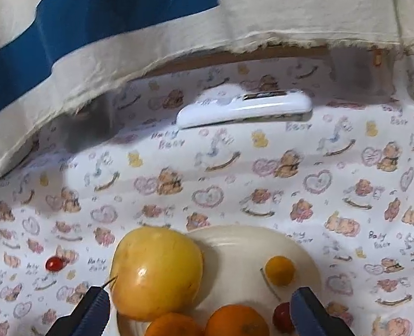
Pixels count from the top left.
1. From the camera's point of view, is the bear-print cloth @ (244, 193) or the small yellow fruit @ (280, 270) farther away?
bear-print cloth
2. Tell me the depth offset from the cream plate @ (305, 268) to pixel (288, 176). [cm] Digits only.
7
3. Which one is closer up, the white remote @ (244, 108) or the striped towel @ (70, 9)?
striped towel
4. Roughly how far is pixel (101, 145) from the small yellow fruit @ (280, 270) in the actual scene? [cm] Digits only.
24
5. Along the viewing direction, how far away is the yellow apple @ (157, 272)? [cm] Digits only.
19
6. Give me the difference in range between pixel (204, 299) and the cherry @ (282, 316), the first being farther. [cm] Digits only.
5
7. Check whether the distance from the camera to pixel (169, 102) is below 20 centimetres. True or false?
false
8. How far do you reckon the yellow apple @ (157, 272) is from the white remote @ (244, 108)? [cm] Digits only.
17
